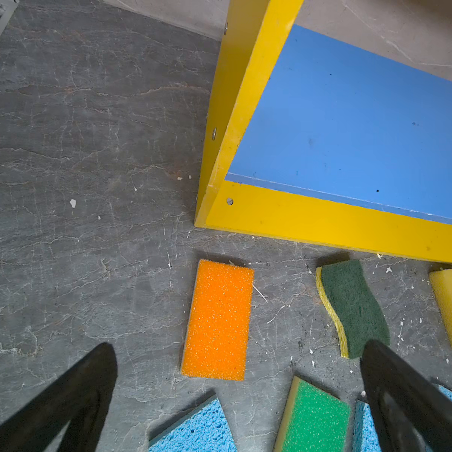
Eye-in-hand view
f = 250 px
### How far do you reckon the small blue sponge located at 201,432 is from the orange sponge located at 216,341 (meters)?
0.080 m

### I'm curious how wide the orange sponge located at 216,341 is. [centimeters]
6.9 cm

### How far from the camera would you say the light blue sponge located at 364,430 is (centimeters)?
29.4 cm

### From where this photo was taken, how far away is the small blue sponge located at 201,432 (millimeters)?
255 mm

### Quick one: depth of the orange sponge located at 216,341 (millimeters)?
278 mm

